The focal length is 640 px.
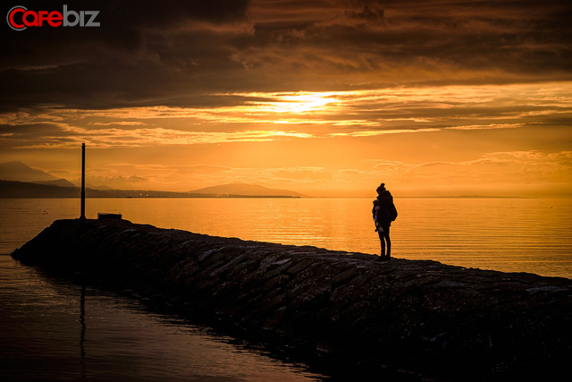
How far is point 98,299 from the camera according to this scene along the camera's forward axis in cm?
1936

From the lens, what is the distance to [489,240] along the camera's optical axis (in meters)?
52.9

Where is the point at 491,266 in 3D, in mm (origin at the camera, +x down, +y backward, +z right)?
(4203, -35719, 11484)

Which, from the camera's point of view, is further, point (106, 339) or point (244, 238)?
point (244, 238)

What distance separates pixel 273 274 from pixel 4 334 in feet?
21.4

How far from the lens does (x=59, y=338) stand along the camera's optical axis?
1367 centimetres

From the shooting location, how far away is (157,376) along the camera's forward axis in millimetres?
10859

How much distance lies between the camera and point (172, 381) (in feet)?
34.7

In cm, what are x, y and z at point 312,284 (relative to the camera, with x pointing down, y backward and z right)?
(219, -1502, 62)

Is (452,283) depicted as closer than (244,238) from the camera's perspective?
Yes

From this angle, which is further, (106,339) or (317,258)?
(317,258)

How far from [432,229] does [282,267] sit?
172 feet

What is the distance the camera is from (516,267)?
3556 centimetres

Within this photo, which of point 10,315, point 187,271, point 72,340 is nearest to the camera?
point 72,340

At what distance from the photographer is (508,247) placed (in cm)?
4719

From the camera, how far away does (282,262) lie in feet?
56.9

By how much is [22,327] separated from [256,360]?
19.9 ft

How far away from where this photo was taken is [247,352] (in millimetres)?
12844

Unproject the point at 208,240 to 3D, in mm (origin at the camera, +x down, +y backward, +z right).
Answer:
(1818, -23594, -2859)

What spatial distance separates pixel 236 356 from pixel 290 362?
1.12 m

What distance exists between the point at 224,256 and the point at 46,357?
8691 mm

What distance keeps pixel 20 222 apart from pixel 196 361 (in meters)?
71.8

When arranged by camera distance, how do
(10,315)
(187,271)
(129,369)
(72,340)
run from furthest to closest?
(187,271) → (10,315) → (72,340) → (129,369)
